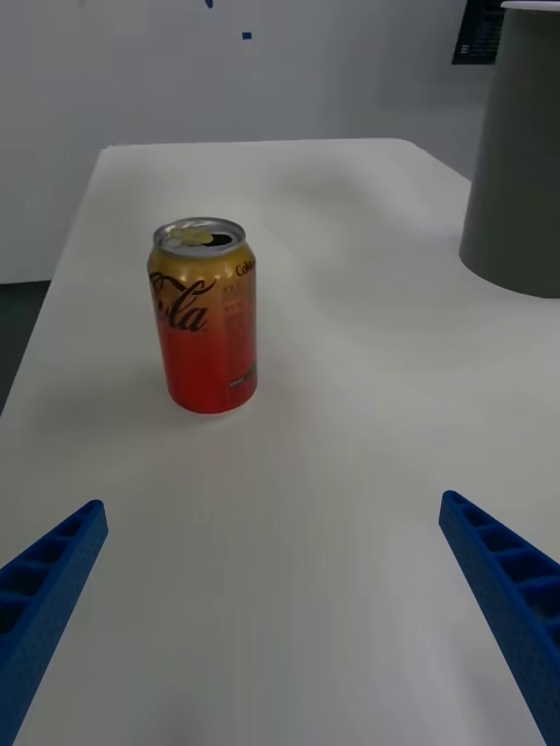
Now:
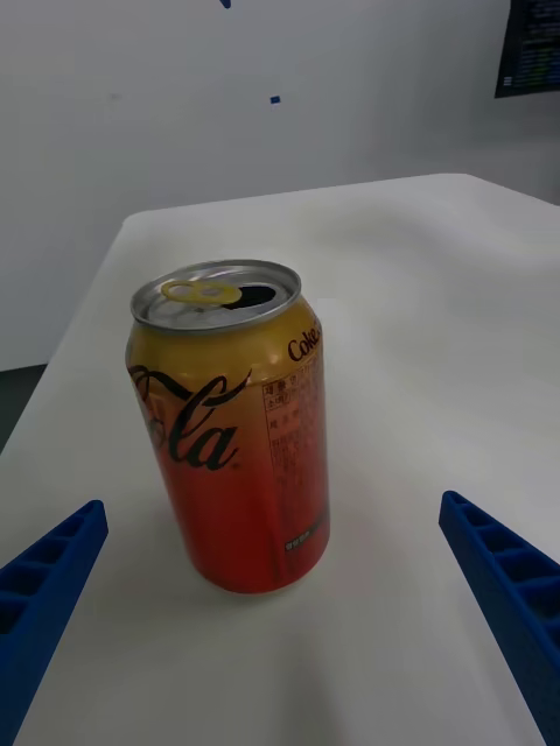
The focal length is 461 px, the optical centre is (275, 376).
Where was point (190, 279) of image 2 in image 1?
[183, 226]
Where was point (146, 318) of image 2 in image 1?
[160, 246]
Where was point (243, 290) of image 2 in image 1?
[213, 236]
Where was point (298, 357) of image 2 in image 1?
[241, 274]
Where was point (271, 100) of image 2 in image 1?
[243, 36]
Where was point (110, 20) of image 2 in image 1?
out of view
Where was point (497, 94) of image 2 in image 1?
[454, 61]
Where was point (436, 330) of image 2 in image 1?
[350, 273]
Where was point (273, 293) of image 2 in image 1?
[230, 239]
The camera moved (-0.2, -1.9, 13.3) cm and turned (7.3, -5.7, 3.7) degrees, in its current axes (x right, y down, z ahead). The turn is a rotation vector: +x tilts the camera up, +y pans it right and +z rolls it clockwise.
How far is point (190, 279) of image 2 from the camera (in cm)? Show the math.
In image 1: (183, 226)
Lens distortion: small
With the camera's turn undone = (183, 226) rotated by (-7.3, 5.7, -3.7) degrees = (225, 295)
Parallax in x = 225 - 190 = 35 px
Pixels from centre = 225 - 275 = -50 px
Depth = (focal length · move right - pixels from centre · move ahead) / parallax = (461 · (-0.2) - (-50) · 13.3) / 35 = (-92.2 - (-665)) / 35 = 572.8 / 35 = 16.4 cm
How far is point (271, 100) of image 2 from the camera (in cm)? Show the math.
In image 1: (243, 36)
Lens distortion: too large to triangulate
Depth by eye ≈ 132.0 cm
